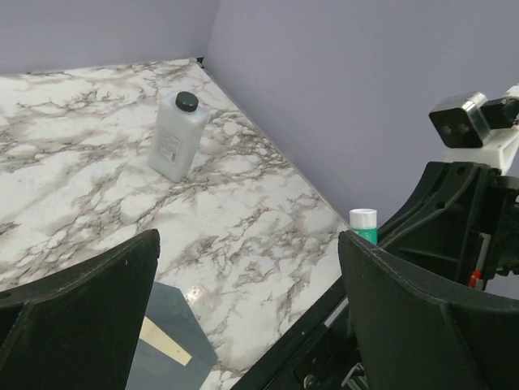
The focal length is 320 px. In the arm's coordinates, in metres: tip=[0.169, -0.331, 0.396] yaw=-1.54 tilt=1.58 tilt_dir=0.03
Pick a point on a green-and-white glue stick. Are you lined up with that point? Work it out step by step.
Green-and-white glue stick: at (362, 218)
Where the gripper would land if lowered vertically: (138, 385)
Error right in the picture ≈ 0.101 m
Error up in the picture ≈ 0.059 m
Picture right, in the arm's axes = (cos(yaw), sin(yaw)) = (cos(-1.54), sin(-1.54)) = (0.031, -1.000)
Picture up, in the arm's axes = (-sin(yaw), cos(yaw)) = (1.000, 0.031)
Move = error right × picture right + error up × picture up = 0.101 × (0.031, -1.000) + 0.059 × (1.000, 0.031) = (0.062, -0.099) m
New position = tip + move = (0.169, -0.331) + (0.062, -0.099) = (0.231, -0.430) m
Length of the move = √(0.062² + (-0.099)²) = 0.117 m
Lined up (within 0.02 m)? 0.117 ≥ 0.02, so no
